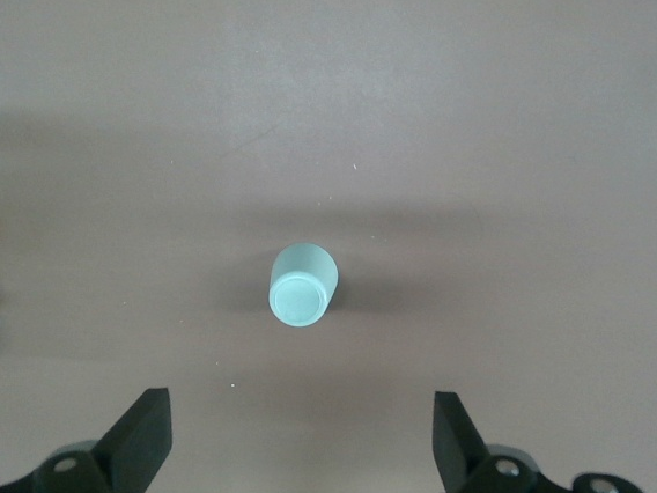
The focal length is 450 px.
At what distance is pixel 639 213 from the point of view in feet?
1.588

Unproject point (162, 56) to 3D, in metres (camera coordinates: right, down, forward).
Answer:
(-0.172, -0.197, 0.460)

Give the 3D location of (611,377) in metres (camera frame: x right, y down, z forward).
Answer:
(0.341, 0.158, 0.533)

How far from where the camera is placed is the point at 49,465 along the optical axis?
124mm

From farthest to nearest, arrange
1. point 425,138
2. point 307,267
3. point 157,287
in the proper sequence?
1. point 157,287
2. point 425,138
3. point 307,267

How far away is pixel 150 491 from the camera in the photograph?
0.591 meters

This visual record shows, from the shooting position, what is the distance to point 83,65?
46.4cm

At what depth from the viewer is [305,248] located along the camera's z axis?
19.40 inches

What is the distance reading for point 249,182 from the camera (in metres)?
0.489

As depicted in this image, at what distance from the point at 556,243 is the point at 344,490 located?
0.406 meters

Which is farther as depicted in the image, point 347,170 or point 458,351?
point 458,351

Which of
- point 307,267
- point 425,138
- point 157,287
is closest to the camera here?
point 307,267

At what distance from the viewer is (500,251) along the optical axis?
1.637 ft

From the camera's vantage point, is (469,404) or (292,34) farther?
(469,404)

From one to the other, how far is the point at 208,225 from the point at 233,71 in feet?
0.547

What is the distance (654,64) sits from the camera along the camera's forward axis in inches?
17.60

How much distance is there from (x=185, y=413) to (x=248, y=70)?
0.414 metres

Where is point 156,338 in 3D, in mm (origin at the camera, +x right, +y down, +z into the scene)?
(-205, 109, 537)

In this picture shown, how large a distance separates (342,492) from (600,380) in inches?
13.82

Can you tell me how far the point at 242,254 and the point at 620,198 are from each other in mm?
423

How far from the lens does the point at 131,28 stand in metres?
0.454

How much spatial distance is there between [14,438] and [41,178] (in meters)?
0.338

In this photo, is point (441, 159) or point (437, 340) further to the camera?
point (437, 340)
